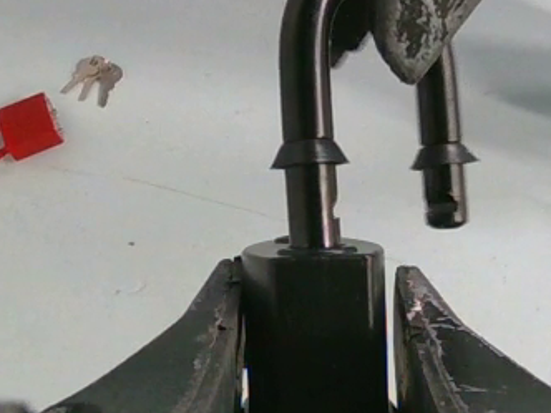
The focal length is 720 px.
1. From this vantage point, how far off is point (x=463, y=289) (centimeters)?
43 cm
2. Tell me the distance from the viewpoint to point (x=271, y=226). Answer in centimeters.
44 cm
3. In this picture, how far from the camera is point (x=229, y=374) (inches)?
4 in
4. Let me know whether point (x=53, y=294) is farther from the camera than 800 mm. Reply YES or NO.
NO
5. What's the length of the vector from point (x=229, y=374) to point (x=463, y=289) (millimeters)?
363 mm
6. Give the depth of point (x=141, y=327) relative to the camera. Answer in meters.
0.41 m
